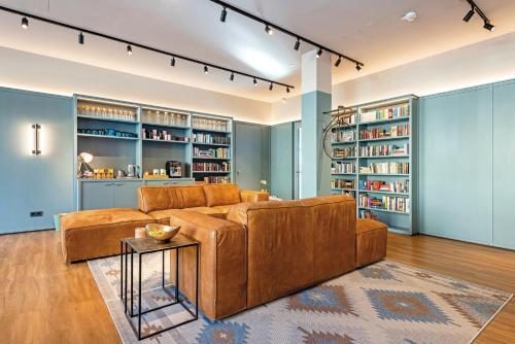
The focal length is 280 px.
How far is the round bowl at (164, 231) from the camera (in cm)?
197.9
